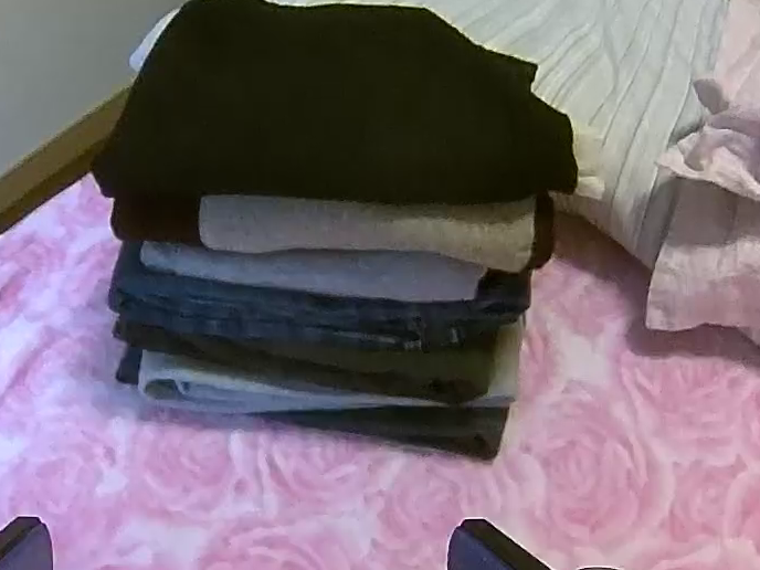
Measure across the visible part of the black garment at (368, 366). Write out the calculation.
Actual span ≈ 22.7 cm
Edges: (172, 354), (493, 375)
Apparent span = sqrt((493 - 172)^2 + (375 - 354)^2) = 322 px
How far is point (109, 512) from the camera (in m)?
0.56
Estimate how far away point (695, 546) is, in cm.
50.2
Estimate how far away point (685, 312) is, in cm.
59.5
